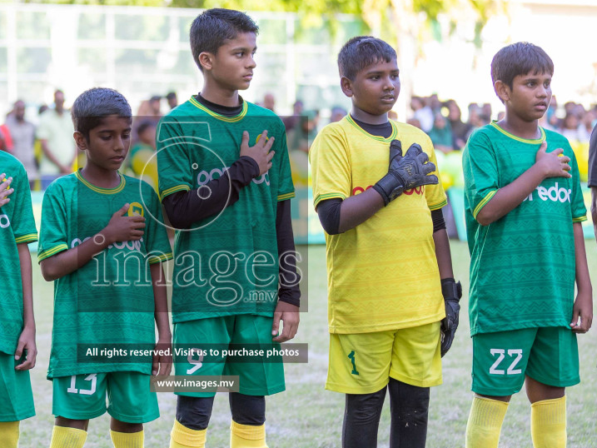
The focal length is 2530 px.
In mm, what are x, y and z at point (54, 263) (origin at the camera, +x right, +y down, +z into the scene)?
(-902, 146, 9337)

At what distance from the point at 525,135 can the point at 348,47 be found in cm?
86

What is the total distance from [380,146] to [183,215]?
968 millimetres

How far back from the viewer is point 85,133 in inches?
376

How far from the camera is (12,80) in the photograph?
53.6m

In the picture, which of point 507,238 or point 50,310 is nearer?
point 507,238

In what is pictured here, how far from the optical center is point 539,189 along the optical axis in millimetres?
10240

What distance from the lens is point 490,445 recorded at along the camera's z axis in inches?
403

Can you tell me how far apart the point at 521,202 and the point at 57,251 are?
1941 millimetres

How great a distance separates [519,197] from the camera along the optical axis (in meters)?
9.95

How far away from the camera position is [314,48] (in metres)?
58.7

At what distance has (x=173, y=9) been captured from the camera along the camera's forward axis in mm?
56025

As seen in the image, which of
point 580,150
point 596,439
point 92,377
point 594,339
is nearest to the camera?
point 92,377

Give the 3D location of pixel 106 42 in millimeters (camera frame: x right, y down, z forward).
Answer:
(-4175, -3951, 54893)

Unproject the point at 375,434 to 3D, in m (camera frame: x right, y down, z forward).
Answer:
(0.30, 0.83, 9.97)

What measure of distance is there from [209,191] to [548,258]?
153 centimetres

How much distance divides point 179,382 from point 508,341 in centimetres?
138

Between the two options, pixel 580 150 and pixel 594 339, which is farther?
pixel 580 150

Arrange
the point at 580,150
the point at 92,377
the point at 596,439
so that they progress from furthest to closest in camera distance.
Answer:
1. the point at 580,150
2. the point at 596,439
3. the point at 92,377

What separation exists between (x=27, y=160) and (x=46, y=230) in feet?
101

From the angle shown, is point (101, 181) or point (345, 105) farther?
point (345, 105)

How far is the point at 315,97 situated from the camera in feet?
190

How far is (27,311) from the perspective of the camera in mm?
9385
